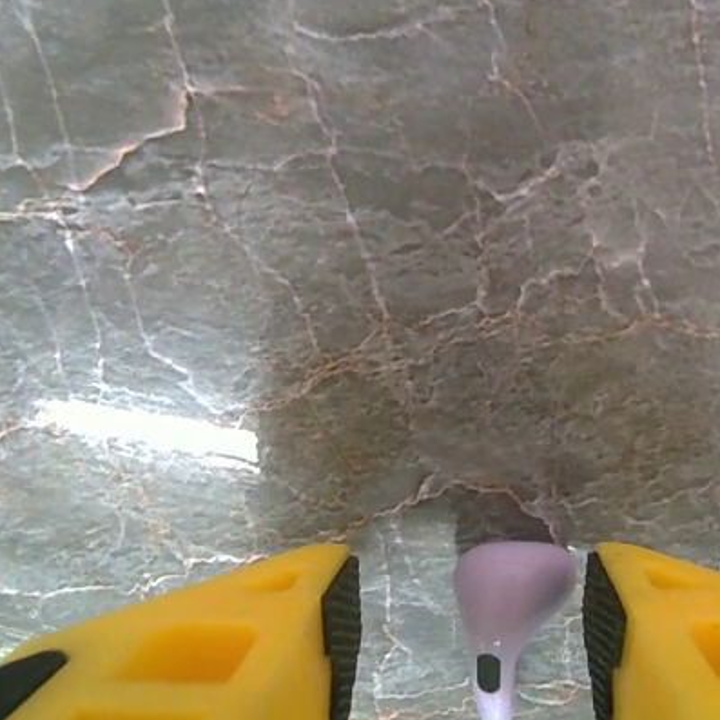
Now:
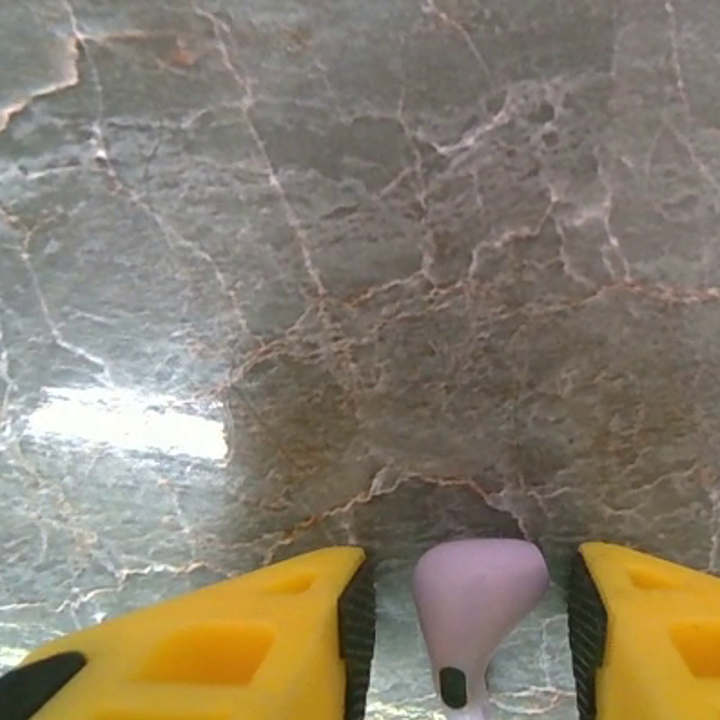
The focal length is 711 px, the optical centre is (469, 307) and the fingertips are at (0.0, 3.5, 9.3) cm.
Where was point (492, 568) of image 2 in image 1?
[524, 569]
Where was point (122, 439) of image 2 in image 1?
[199, 441]
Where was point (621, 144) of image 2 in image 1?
[655, 198]
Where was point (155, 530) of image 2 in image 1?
[222, 523]
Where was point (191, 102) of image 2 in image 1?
[282, 148]
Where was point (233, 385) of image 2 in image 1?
[301, 396]
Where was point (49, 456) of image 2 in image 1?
[133, 453]
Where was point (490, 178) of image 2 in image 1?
[540, 224]
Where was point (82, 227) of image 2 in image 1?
[178, 253]
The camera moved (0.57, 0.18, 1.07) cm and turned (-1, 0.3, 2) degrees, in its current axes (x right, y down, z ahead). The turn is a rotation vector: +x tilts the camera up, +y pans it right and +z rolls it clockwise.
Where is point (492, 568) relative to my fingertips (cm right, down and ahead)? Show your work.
Match in image 1: (524, 569)
Lens distortion: small
Corrected for the turn = (524, 569) rotated by (1, -0.3, -2) degrees = (529, 553)
Disparity in x = 529 - 492 = 37 px
Pixels from centre = 529 - 469 = 60 px
Depth = (focal length * move right - pixels from centre * move ahead) / disparity = (711 * 0.57 - 60 * 1.07) / 37 = (405.27 - 64.2) / 37 = 341.07 / 37 = 9.2 cm
Right of the camera = (x - centre x) * depth / focal length = (492 - 469) * 9.2 / 711 = 0.3 cm
Down from the camera = (y - centre y) * depth / focal length = (568 - 307) * 9.2 / 711 = 3.4 cm
From the fingertips = (right, down, depth) - fingertips = (0.3, 3.4, 9.2) - (0.0, 3.5, 9.3) = (0.3, -0.1, -0.1) cm
Between the fingers? yes
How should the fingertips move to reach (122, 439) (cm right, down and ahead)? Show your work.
Match in image 1: (199, 441)
Lens distortion: small
Corrected for the turn = (199, 441) rotated by (1, -0.3, -2) degrees = (200, 438)
Disparity in x = 200 - 122 = 78 px
Pixels from centre = 200 - 469 = -269 px
Depth = (focal length * move right - pixels from centre * move ahead) / disparity = (711 * 0.57 - (-269) * 1.07) / 78 = (405.27 - (-287.83)) / 78 = 693.1 / 78 = 8.9 cm
Right of the camera = (x - centre x) * depth / focal length = (122 - 469) * 8.9 / 711 = -4.3 cm
Down from the camera = (y - centre y) * depth / focal length = (439 - 307) * 8.9 / 711 = 1.7 cm
From the fingertips = (right, down, depth) - fingertips = (-4.3, 1.7, 8.9) - (0.0, 3.5, 9.3) = (-4.3, -1.8, -0.4) cm
Between the fingers? no
